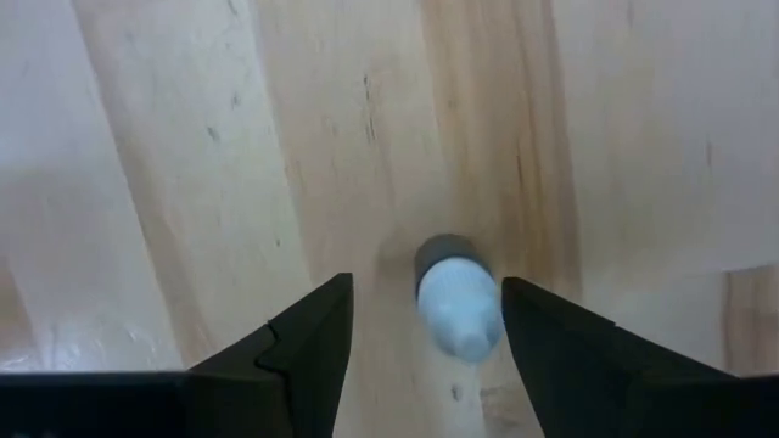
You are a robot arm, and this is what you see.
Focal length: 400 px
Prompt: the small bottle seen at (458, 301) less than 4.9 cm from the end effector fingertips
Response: yes

